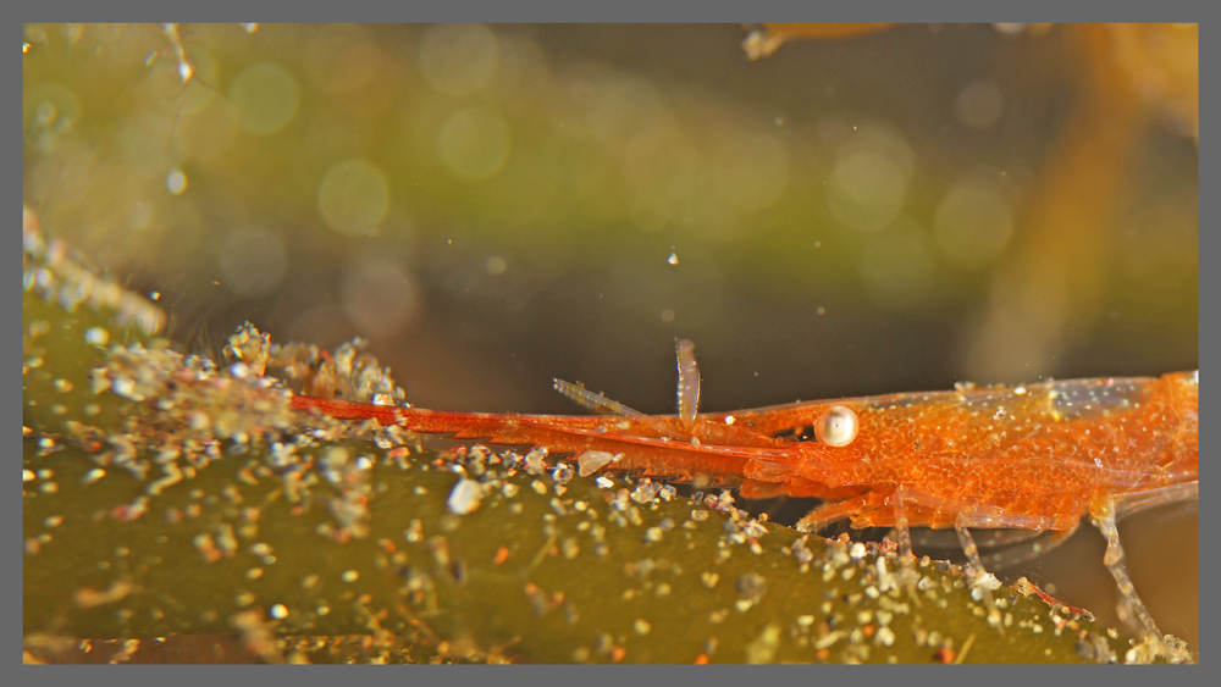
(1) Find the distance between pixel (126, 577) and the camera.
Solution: 1cm
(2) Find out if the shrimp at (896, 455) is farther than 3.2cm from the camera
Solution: no
